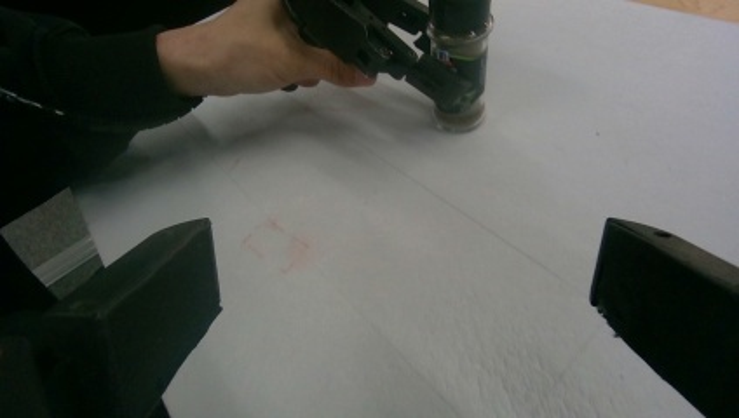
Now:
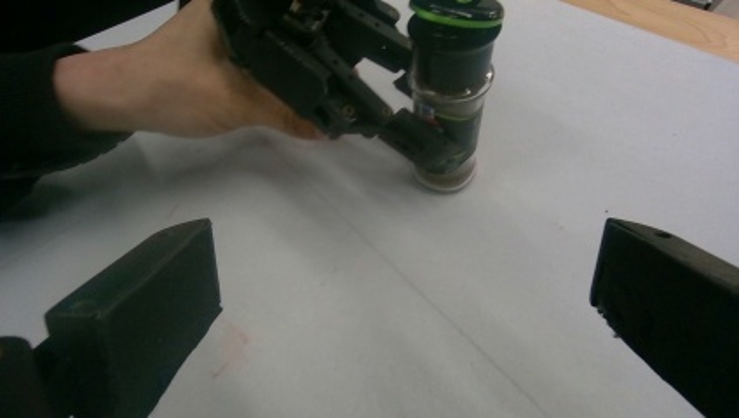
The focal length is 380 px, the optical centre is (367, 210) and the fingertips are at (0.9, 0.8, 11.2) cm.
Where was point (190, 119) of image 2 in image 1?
[257, 73]
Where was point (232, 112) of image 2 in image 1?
[290, 66]
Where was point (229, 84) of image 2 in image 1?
[287, 44]
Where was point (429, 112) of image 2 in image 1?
[445, 55]
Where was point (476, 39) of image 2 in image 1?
out of view
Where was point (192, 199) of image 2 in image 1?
[251, 153]
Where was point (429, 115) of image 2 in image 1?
[444, 58]
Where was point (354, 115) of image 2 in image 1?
[388, 54]
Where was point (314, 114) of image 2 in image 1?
[356, 57]
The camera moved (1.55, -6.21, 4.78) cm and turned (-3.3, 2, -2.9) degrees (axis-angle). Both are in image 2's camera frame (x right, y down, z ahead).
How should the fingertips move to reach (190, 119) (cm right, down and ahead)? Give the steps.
Match in image 1: (257, 73)
Lens distortion: small
Corrected for the turn = (257, 73) rotated by (3.3, -2, 2.9) degrees = (248, 40)
Disparity in y = 40 - 119 = -79 px
Pixels from centre = 40 - 210 = -170 px
Depth = (focal length * move down - pixels from centre * move ahead) / disparity = (380 * (-6.21) - (-170) * 4.78) / (-79) = (-2359.8 - (-812.6)) / (-79) = -1547.2 / (-79) = 19.6 cm
Right of the camera = (x - centre x) * depth / focal length = (190 - 367) * 19.6 / 380 = -9.1 cm
Down from the camera = (y - centre y) * depth / focal length = (119 - 210) * 19.6 / 380 = -4.7 cm
Offset = (right, down, depth) - fingertips = (-9.1, -4.7, 19.6) - (0.9, 0.8, 11.2) = (-10.0, -5.5, 8.4) cm
Would the fingertips close on that exact spot? no
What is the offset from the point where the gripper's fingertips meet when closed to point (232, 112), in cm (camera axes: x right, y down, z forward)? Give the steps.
Match in image 1: (290, 66)
Lens distortion: small
Corrected for the turn = (290, 66) rotated by (3.3, -2, 2.9) degrees = (282, 35)
Disparity in y = 35 - 112 = -77 px
Pixels from centre = 35 - 210 = -175 px
Depth = (focal length * move down - pixels from centre * move ahead) / disparity = (380 * (-6.21) - (-175) * 4.78) / (-77) = (-2359.8 - (-836.5)) / (-77) = -1523.3 / (-77) = 19.8 cm
Right of the camera = (x - centre x) * depth / focal length = (232 - 367) * 19.8 / 380 = -7.0 cm
Down from the camera = (y - centre y) * depth / focal length = (112 - 210) * 19.8 / 380 = -5.1 cm
Offset = (right, down, depth) - fingertips = (-7.0, -5.1, 19.8) - (0.9, 0.8, 11.2) = (-7.9, -5.9, 8.6) cm
Would the fingertips close on that exact spot? no
